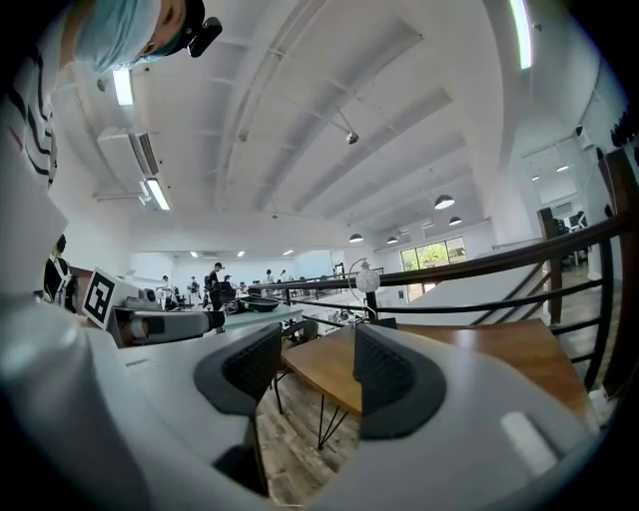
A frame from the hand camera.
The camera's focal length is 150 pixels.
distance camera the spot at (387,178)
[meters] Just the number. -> 4.40
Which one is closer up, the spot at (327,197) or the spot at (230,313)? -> spot at (230,313)
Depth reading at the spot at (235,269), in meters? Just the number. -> 5.26
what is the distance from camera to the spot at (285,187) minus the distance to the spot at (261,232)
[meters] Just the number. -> -0.85
